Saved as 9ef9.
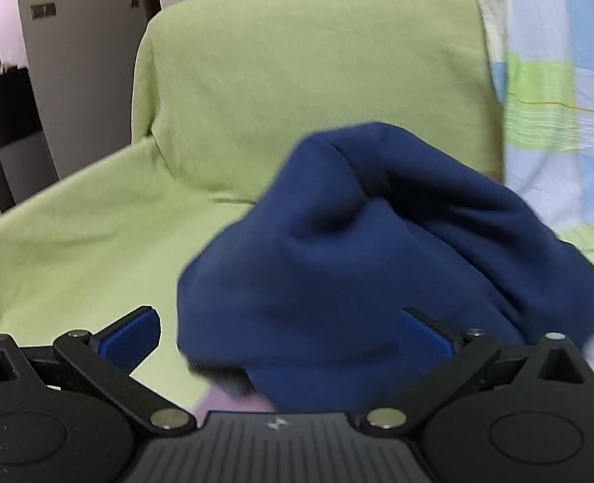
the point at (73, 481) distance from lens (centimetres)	3.9
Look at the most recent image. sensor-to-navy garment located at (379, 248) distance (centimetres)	22.8
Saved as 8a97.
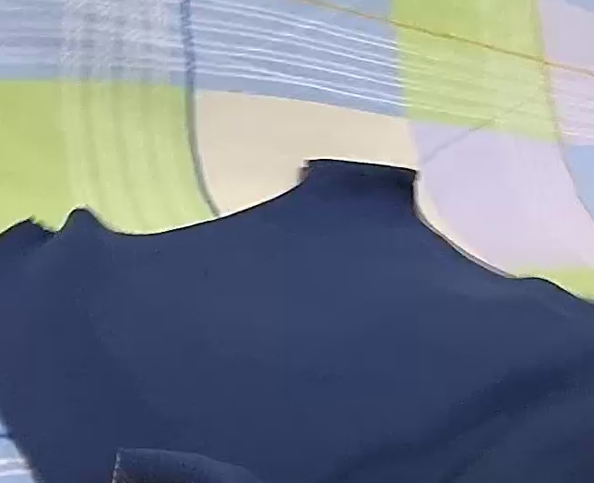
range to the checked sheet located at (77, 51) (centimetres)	34.0
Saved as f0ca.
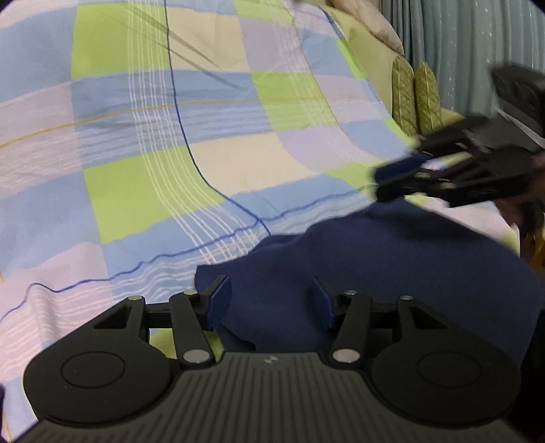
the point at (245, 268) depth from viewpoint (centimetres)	17.7
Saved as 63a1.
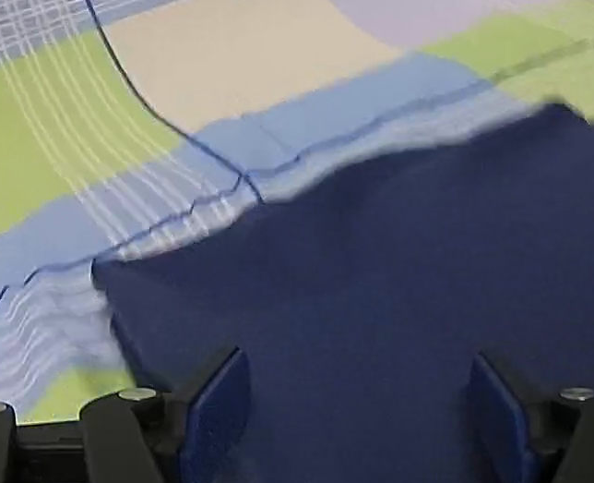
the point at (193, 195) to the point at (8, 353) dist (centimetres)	12.3
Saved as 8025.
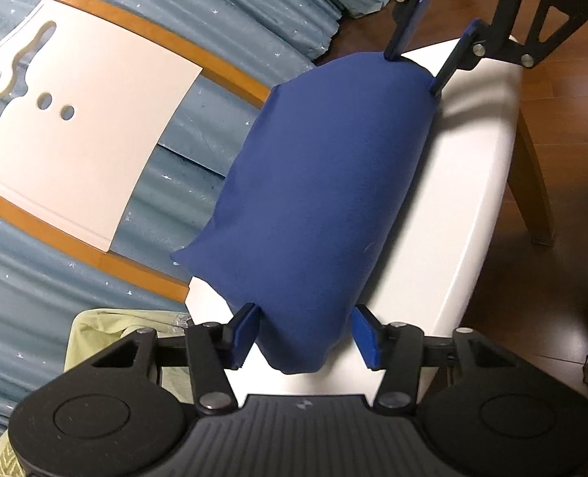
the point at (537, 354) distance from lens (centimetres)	43.7
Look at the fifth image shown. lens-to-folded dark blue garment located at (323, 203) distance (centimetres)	16.7
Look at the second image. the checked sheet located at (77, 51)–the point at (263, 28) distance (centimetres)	12.2
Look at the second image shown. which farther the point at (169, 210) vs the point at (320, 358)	point at (169, 210)
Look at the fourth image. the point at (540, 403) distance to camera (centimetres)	10.2
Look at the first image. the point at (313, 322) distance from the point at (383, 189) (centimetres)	11.8
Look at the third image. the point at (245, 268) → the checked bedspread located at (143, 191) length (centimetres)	23.2
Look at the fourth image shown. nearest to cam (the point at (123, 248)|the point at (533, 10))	point at (123, 248)
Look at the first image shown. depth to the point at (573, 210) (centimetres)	43.9
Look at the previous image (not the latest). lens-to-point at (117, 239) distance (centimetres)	32.2
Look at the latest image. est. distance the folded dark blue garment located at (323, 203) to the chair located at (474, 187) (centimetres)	9.4
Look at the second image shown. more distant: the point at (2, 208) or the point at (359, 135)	point at (359, 135)
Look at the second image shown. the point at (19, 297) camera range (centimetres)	25.9
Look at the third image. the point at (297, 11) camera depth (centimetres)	50.8
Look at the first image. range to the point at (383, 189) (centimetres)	27.7
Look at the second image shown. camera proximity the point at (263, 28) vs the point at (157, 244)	point at (157, 244)
